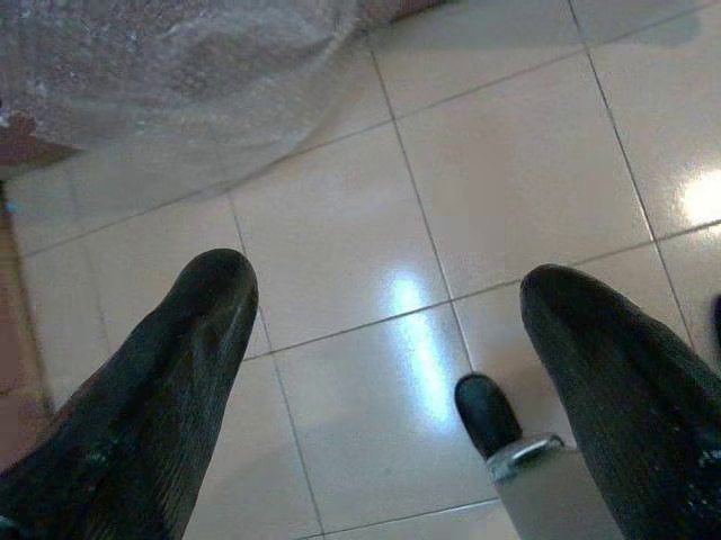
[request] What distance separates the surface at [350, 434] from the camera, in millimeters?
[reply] Somewhere near 692 millimeters.
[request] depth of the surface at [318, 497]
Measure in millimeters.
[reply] 699 millimeters.
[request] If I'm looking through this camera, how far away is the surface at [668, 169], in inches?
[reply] It's 24.6 inches away.
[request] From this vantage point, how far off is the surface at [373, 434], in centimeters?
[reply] Roughly 68.5 centimeters.
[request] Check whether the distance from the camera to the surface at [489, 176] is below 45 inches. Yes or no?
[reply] Yes
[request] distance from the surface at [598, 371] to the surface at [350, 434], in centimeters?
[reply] Roughly 66.3 centimeters in a straight line.
